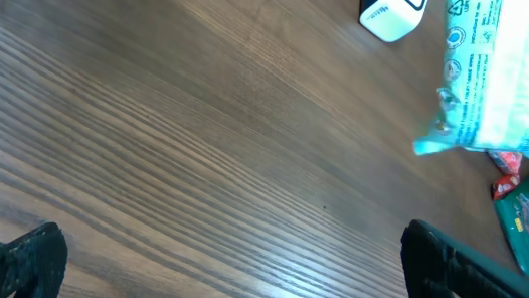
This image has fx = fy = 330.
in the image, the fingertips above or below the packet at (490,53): below
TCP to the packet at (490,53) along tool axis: 10.0 centimetres
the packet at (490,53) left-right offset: right: 13.6 centimetres
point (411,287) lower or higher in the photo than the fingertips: lower
